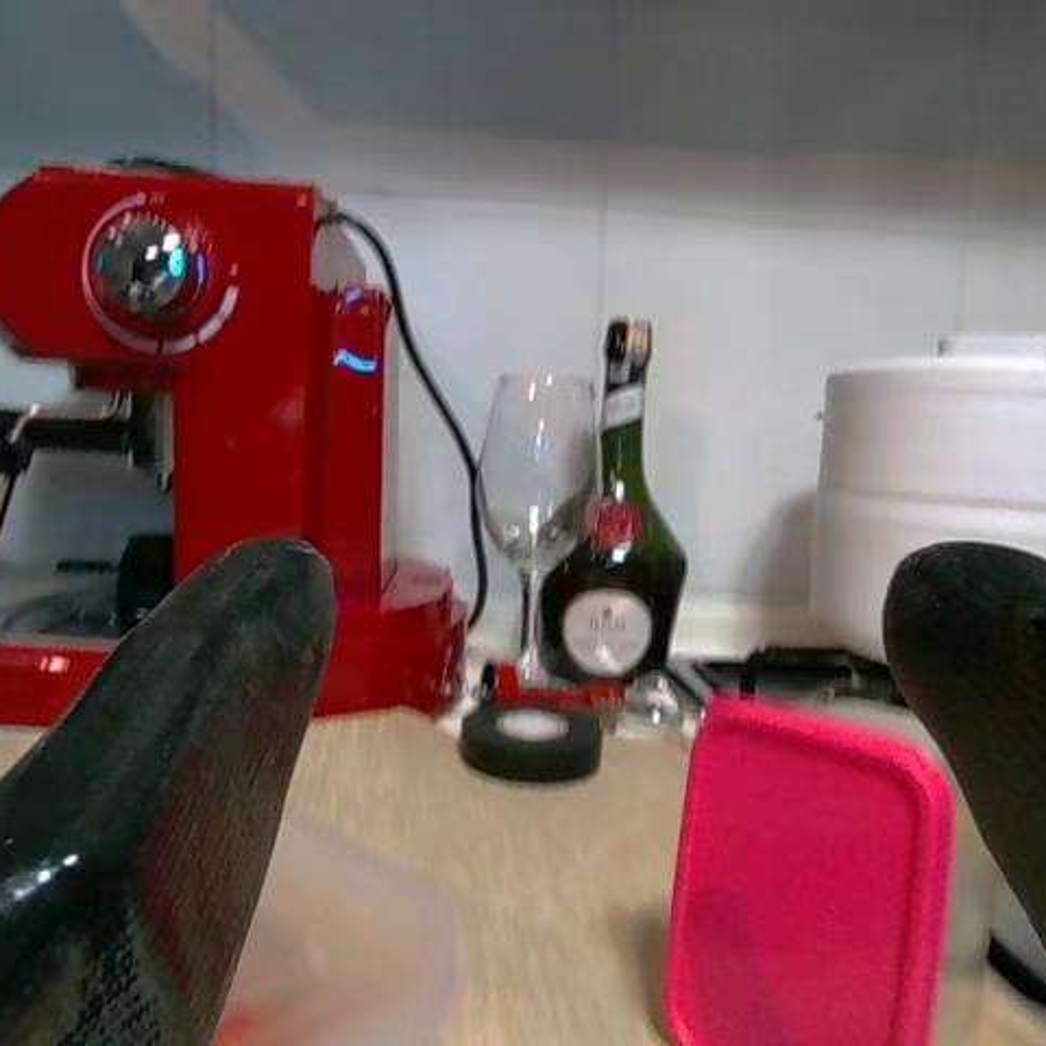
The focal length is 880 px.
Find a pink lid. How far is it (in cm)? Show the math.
Position in the image: (800, 898)
Endpoints: (676, 867), (949, 899)
Size in the image = √((949 - 676)² + (899 - 867)²) = 275 px
Real size ≈ 6.7 cm
Depth = focal length · real size / size in the image = 880 · 6.7 / 275 = 21.4 cm
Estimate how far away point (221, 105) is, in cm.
64.6
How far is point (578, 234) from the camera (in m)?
0.68
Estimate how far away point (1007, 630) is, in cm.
7.7
